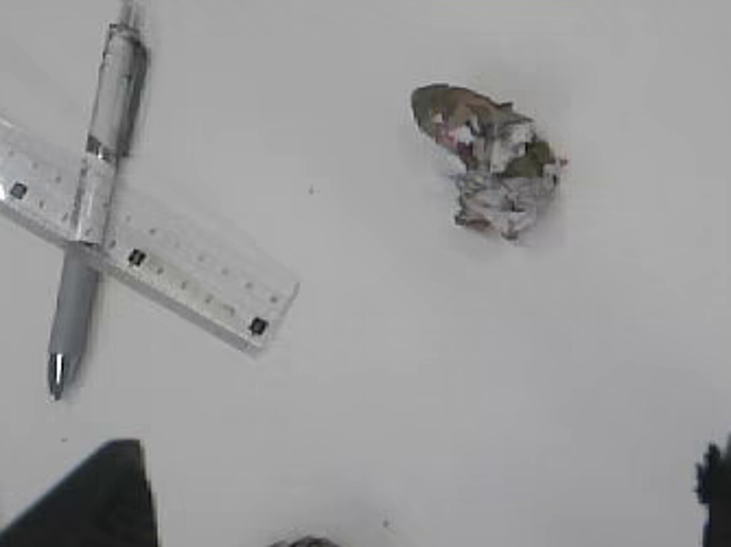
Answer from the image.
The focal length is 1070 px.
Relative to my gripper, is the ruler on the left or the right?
Confirmed: left.
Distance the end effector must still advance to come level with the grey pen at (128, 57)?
0.293m ahead.
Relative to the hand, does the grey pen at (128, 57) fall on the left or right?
Left, I think.
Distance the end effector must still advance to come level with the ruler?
0.241m along the approach axis.
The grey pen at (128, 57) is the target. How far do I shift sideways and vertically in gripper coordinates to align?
The gripper should go 0.104m to the left and 0.030m down.
